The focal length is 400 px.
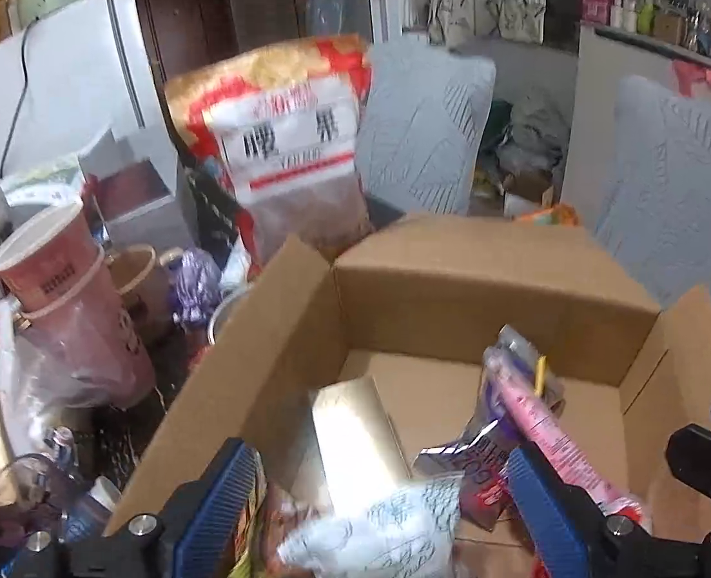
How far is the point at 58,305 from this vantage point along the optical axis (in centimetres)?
21.5

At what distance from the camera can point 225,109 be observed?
0.902ft

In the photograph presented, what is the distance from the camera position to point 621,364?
0.797 feet

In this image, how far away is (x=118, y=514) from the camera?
11.9 cm

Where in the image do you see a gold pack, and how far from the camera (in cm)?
(350, 438), 21.7 cm

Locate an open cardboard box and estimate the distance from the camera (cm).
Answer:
(481, 280), 24.6 cm

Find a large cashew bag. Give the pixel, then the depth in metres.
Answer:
[287, 152], 0.293 metres

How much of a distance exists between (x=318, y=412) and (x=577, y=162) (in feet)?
5.307

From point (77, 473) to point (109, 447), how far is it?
0.069 meters

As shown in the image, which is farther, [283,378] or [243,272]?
[243,272]

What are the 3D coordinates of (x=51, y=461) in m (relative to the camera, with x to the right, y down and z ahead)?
(-0.202, 0.103, 0.183)

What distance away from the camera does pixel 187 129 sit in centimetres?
27.3

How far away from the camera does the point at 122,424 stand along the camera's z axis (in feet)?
0.957

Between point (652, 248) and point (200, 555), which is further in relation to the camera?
point (652, 248)

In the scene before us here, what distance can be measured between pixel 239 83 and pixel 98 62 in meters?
0.578

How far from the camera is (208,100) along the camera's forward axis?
27.2 centimetres

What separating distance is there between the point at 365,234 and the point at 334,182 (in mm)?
59

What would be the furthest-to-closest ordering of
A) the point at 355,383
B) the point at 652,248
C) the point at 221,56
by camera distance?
the point at 221,56, the point at 652,248, the point at 355,383

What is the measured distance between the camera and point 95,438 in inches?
10.75

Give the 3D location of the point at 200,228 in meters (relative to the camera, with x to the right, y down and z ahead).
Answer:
(-0.221, -0.090, 0.531)

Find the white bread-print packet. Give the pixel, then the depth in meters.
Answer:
[393,551], 0.147 meters
